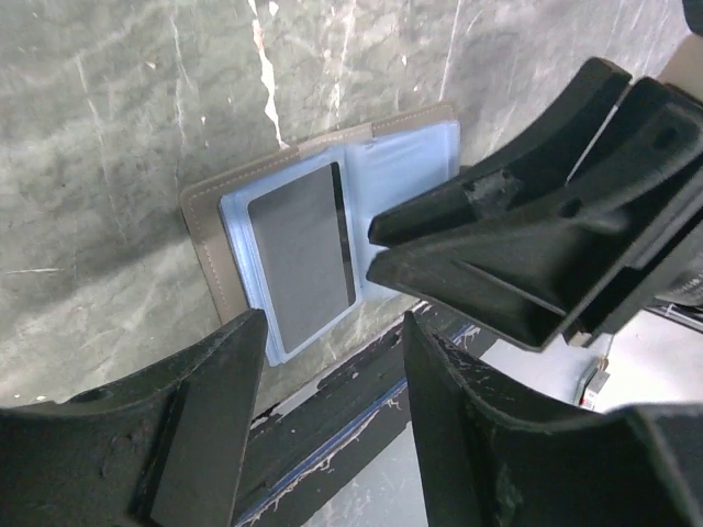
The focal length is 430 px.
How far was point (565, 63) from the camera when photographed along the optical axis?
1.118ft

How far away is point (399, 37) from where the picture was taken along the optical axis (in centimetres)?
21.6

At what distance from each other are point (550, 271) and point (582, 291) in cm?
1.4

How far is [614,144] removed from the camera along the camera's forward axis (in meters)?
0.169

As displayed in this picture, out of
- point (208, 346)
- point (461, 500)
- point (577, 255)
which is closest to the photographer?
point (461, 500)

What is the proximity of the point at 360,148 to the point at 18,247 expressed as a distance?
14.8 centimetres

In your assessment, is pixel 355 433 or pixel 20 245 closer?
pixel 20 245

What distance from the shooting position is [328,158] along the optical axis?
0.205 m

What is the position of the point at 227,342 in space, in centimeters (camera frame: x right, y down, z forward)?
(-3.2, 2.0, 11.2)

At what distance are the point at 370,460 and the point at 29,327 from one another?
26.3 centimetres

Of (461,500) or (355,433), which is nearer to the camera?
(461,500)

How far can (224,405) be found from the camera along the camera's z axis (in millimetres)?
105

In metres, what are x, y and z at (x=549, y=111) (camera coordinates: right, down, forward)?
(0.086, -0.067, 0.185)

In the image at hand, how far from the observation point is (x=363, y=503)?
0.357 m

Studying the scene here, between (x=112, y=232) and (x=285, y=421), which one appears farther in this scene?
(x=285, y=421)

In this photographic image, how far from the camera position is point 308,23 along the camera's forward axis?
0.180 metres

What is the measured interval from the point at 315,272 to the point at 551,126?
0.126 meters

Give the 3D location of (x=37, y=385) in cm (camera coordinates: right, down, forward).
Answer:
(-11.6, 4.4, 15.8)

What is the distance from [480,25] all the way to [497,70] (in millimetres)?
36

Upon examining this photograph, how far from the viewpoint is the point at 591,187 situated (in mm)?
144

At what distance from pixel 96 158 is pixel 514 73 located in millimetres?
270

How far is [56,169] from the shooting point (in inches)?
5.46

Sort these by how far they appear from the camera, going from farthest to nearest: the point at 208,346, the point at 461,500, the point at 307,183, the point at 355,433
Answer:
1. the point at 355,433
2. the point at 307,183
3. the point at 208,346
4. the point at 461,500
